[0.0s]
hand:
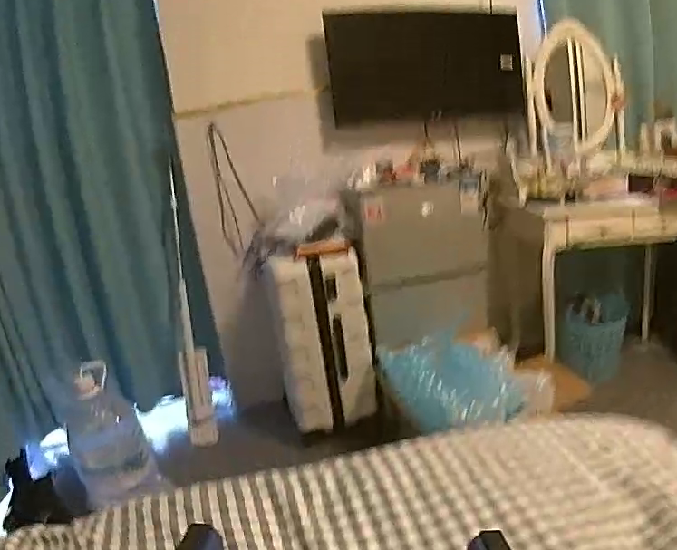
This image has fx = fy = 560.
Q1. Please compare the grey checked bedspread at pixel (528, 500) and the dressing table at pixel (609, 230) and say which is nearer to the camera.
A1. The grey checked bedspread

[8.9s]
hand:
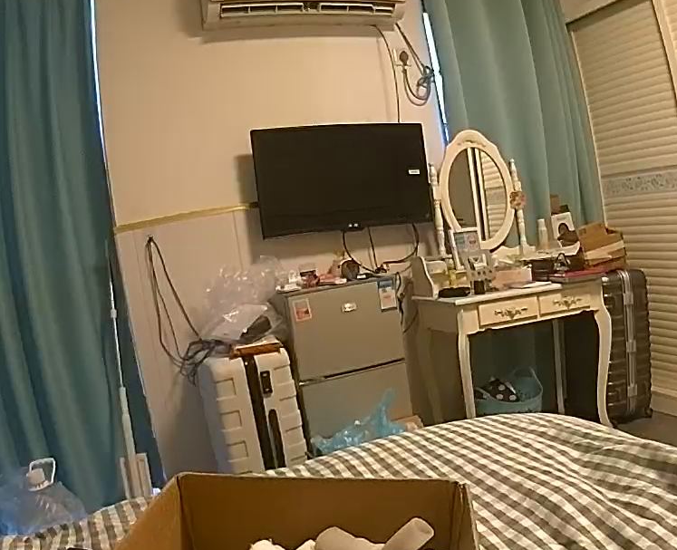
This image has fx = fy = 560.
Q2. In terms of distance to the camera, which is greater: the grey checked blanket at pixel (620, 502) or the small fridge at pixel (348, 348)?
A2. The small fridge

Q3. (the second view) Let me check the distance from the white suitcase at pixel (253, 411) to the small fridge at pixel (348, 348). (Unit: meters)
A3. 0.38 meters

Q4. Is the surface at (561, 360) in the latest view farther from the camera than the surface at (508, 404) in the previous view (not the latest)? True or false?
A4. True

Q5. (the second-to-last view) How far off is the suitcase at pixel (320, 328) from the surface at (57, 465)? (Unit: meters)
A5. 1.04 meters

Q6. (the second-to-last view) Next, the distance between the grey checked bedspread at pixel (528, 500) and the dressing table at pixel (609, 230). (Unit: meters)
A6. 1.50 meters

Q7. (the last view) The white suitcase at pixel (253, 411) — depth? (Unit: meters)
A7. 1.71 meters

